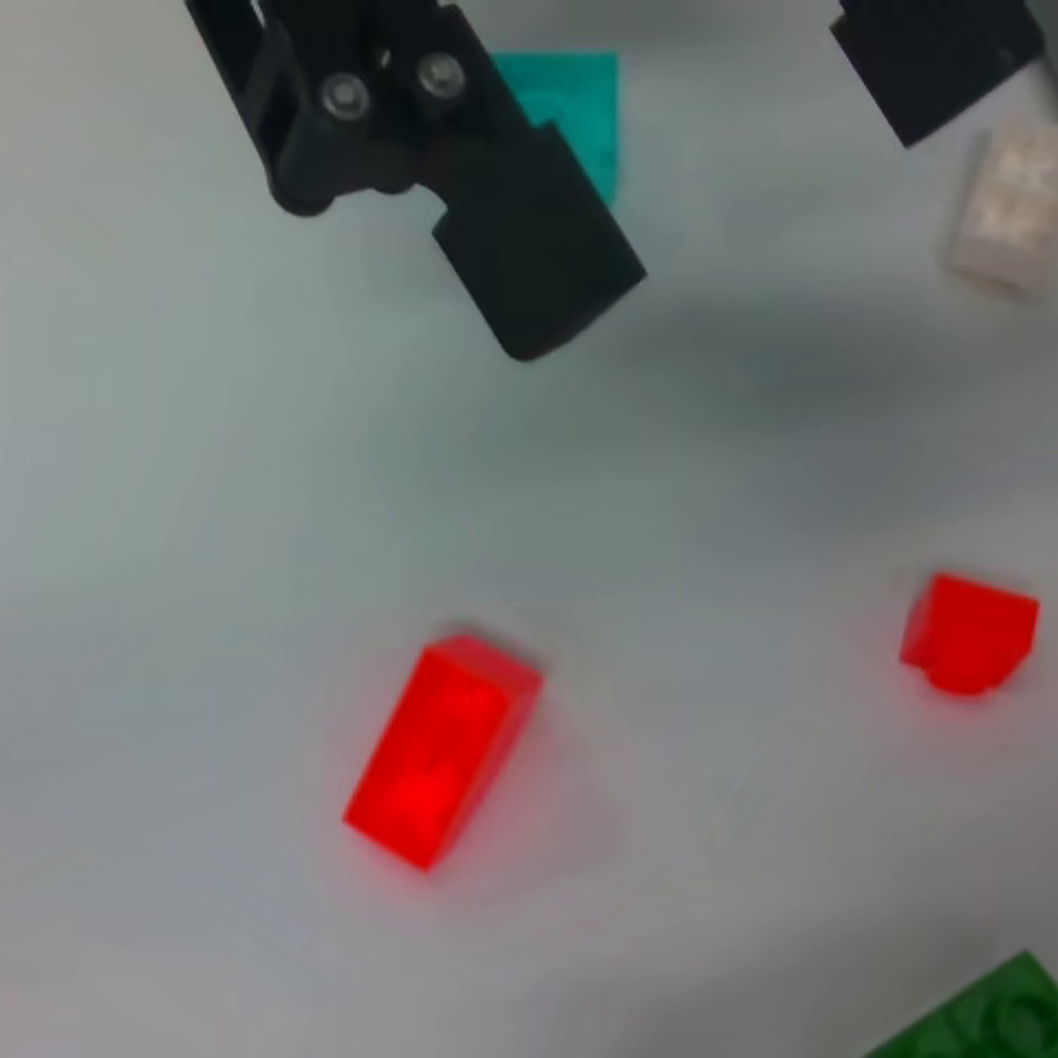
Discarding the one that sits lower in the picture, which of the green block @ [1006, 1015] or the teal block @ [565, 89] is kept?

the teal block

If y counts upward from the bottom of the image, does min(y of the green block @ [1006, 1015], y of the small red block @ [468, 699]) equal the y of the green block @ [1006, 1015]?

yes

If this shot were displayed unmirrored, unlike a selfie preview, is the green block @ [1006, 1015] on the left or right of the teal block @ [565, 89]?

right

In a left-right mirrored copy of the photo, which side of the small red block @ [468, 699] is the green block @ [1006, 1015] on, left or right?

left

